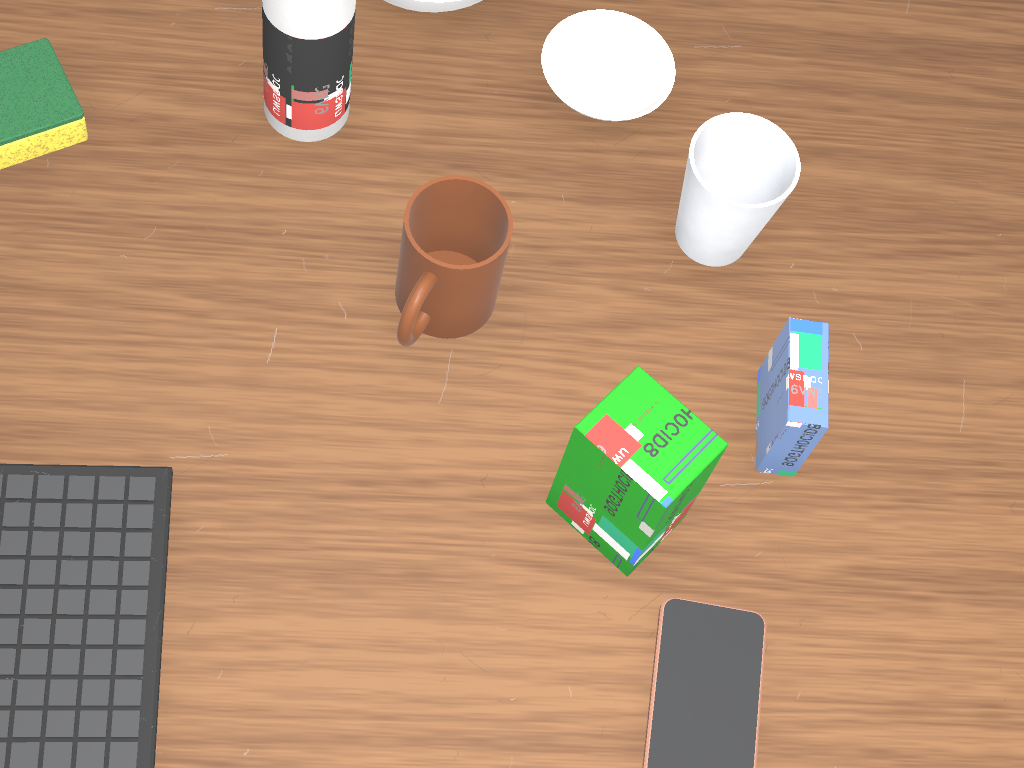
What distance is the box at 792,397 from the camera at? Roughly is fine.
The z-distance from the camera to the box at 792,397 is 1066 millimeters.
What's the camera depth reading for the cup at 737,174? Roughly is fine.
The z-distance from the camera to the cup at 737,174 is 1188 millimeters.
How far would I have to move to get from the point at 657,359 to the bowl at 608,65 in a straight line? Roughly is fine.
The point at 657,359 and the bowl at 608,65 are 250 millimeters apart.
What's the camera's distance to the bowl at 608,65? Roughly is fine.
From where the picture was taken, the bowl at 608,65 is about 1263 millimeters away.
